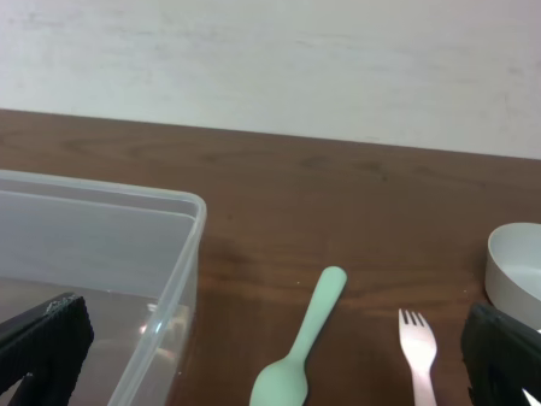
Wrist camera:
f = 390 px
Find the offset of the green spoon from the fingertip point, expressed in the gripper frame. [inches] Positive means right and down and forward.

0.2, 5.8, 4.1

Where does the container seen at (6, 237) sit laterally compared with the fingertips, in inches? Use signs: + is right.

-8.3

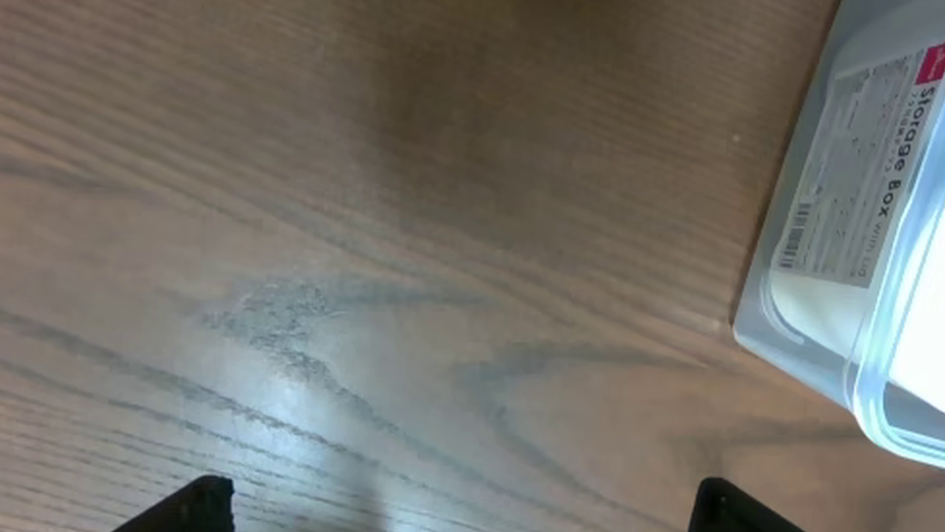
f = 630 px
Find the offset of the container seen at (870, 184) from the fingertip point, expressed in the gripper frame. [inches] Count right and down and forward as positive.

5.1, -0.6, 4.8

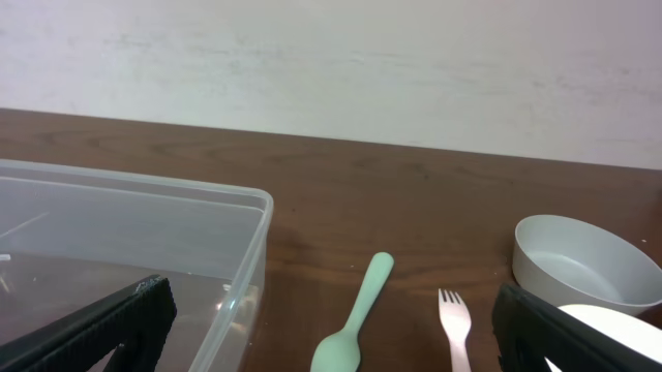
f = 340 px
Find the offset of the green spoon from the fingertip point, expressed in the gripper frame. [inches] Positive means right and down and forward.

0.2, 5.8, 4.1

